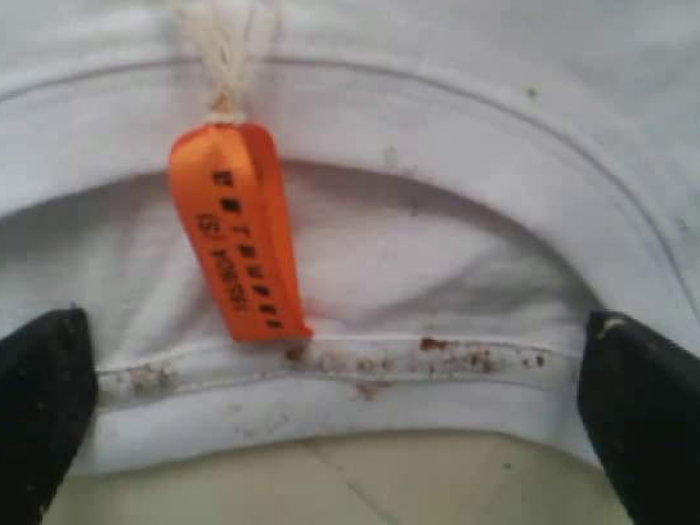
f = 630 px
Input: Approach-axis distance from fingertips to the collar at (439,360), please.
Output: 1.5 cm
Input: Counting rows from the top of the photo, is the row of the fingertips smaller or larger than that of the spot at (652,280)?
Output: Larger
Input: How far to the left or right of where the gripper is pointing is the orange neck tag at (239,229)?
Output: Left: 1.7 cm
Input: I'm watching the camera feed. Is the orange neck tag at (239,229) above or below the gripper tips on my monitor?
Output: Above
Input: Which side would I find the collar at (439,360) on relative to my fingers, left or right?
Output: Right
